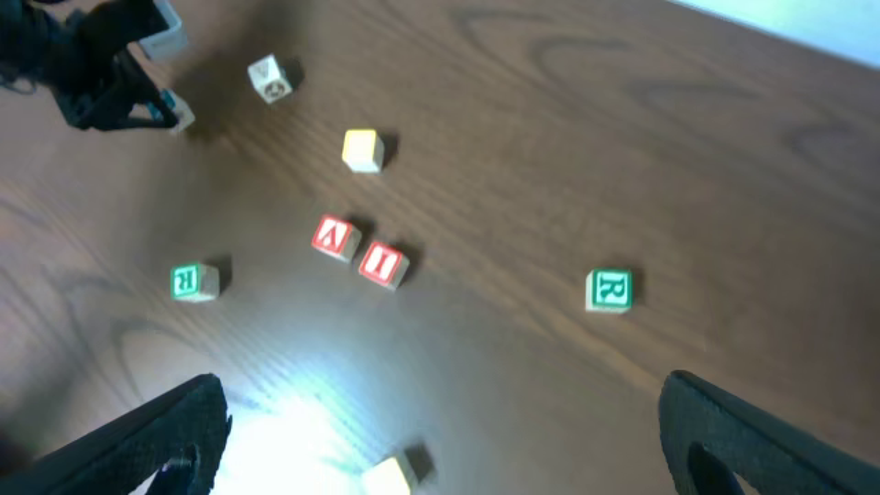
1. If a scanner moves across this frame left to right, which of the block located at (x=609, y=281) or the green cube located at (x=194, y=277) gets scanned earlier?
the green cube
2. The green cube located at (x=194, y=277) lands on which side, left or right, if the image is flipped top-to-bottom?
left
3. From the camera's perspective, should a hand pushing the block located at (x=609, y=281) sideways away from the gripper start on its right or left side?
left
